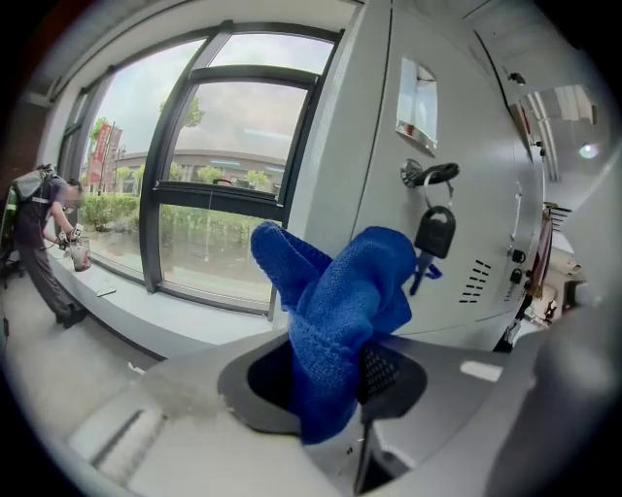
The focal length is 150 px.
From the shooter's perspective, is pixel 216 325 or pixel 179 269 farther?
pixel 179 269

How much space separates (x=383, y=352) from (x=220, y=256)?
979 millimetres

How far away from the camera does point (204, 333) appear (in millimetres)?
629

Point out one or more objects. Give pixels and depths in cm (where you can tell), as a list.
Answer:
- end door [467,126]
- person [43,233]
- label holder [417,88]
- hanging key [434,233]
- cloth [340,320]: 7.3 cm
- big window [215,175]

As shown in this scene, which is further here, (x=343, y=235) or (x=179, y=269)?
(x=179, y=269)

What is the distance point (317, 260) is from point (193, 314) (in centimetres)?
105.7

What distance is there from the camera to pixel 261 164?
71.6 cm

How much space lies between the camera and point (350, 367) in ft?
0.229

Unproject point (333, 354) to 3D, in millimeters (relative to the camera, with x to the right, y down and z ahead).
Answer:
(11, 56, 69)

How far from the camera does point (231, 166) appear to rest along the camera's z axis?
2.293 ft

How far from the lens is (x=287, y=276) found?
0.287 feet

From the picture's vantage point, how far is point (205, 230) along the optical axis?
77.2 cm

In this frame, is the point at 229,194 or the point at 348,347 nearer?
the point at 348,347

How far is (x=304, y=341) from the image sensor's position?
7.5 cm

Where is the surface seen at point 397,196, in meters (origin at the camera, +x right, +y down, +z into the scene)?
(0.063, -0.041, 0.097)

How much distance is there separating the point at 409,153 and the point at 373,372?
0.153 m

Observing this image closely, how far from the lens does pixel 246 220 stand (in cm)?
77.8

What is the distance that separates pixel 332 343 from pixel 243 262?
2.914ft
